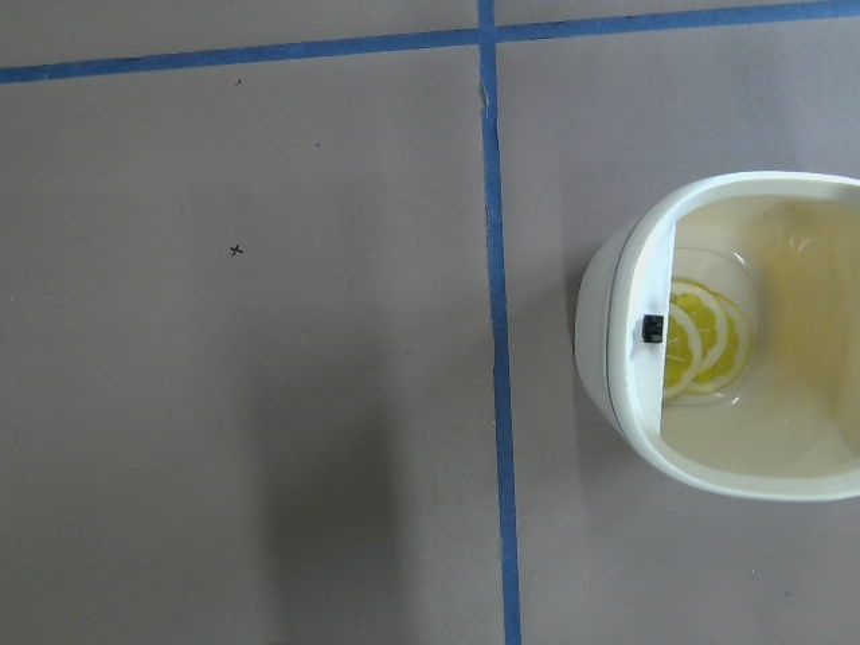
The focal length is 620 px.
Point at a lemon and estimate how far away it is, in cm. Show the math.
Pixel: (685, 352)
Edges: (681, 391), (687, 314)
Size in the image = sqrt((687 - 681)^2 + (391 - 314)^2) = 77 px
Physical size: about 4.7 cm
Distance = focal length * physical size / size in the image = 620 * 4.7 / 77 = 37.8 cm
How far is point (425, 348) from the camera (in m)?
0.397
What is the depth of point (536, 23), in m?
0.388
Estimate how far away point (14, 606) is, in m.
0.418
